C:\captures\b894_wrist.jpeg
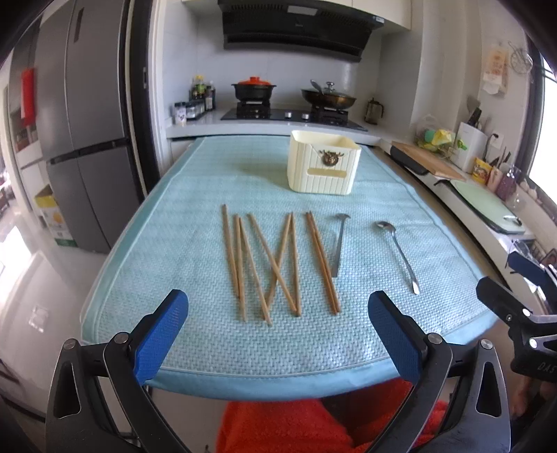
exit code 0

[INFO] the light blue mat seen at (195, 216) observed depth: 420 millimetres.
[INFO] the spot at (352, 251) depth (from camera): 369 millimetres.
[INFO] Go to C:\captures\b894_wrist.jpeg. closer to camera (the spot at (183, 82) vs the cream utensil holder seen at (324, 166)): The cream utensil holder seen at (324, 166).
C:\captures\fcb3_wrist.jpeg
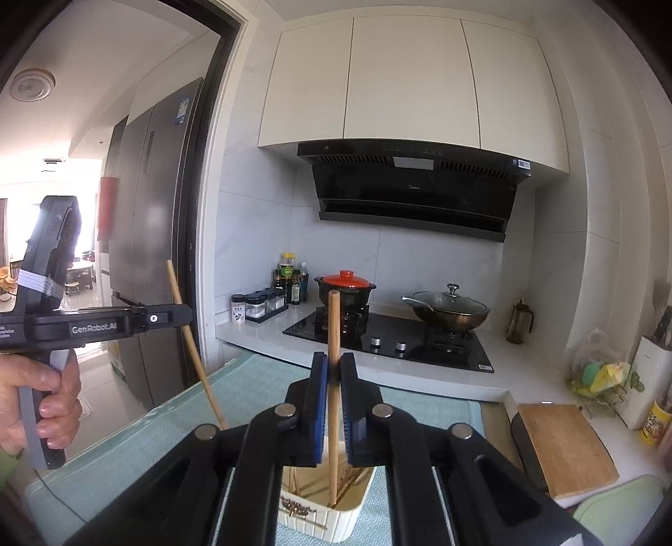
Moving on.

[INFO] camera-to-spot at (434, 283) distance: 1179 millimetres.
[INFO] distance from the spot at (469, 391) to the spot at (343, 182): 944 millimetres.
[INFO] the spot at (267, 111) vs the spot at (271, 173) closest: The spot at (267, 111).
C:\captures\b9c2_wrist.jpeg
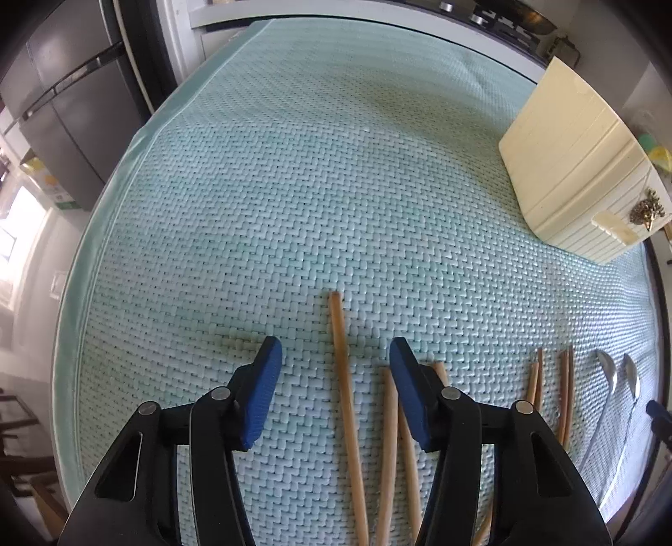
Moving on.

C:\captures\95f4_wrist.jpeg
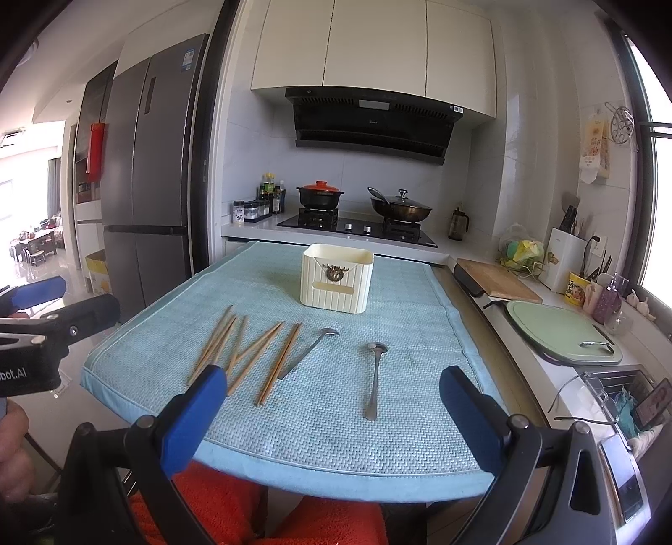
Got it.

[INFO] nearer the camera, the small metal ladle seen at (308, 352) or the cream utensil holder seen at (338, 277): The small metal ladle.
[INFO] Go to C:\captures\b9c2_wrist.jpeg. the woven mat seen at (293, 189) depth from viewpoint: 157 millimetres.
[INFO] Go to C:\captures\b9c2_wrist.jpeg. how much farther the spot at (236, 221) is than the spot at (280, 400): 31 millimetres.
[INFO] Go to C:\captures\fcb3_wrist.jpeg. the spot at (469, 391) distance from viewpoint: 634 millimetres.
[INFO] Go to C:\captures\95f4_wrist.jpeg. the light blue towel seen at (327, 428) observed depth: 314 millimetres.
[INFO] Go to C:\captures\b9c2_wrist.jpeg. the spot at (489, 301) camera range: 142 millimetres.
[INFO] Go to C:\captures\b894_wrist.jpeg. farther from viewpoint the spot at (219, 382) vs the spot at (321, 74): The spot at (321, 74).
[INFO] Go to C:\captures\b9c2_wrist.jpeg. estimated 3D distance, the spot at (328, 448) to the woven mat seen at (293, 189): 150 millimetres.
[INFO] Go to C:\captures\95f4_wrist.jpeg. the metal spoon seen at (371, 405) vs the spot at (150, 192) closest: The metal spoon seen at (371, 405).
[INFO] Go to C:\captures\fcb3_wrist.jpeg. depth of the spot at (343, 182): 1059 millimetres.
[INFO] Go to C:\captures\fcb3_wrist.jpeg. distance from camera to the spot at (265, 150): 1009 millimetres.
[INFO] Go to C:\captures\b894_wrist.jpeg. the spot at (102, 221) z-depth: 1035 millimetres.
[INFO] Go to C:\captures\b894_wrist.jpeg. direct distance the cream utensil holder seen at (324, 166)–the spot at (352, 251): 213 millimetres.
